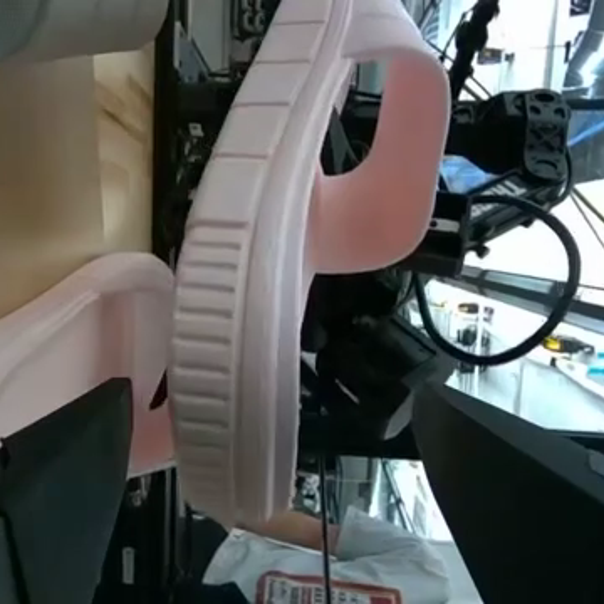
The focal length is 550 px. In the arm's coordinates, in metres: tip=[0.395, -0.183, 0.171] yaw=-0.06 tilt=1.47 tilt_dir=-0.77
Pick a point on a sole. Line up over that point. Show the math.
Sole: pixel (222, 338)
Spot straight below the gripper: (243, 398)
Gap right in the picture ~ 0.011 m (measured parallel to the ground, though from here the point appears left of the landing spot)
Gap up in the picture ~ 0.004 m
Picture right, in the arm's axes = (cos(yaw), sin(yaw)) = (cos(-0.06), sin(-0.06)) = (0.998, -0.060)
Picture up, in the arm's axes = (-sin(yaw), cos(yaw)) = (0.060, 0.998)
Move = gap right * picture right + gap up * picture up = 0.011 * (0.998, -0.060) + 0.004 * (0.060, 0.998) = (0.011, 0.003) m
Target = tip + move = (0.395, -0.183) + (0.011, 0.003) = (0.406, -0.180) m
Distance to move = sqrt(0.011**2 + 0.003**2) = 0.011 m
Already lined up (within 0.02 m)? 0.011 < 0.02, so yes
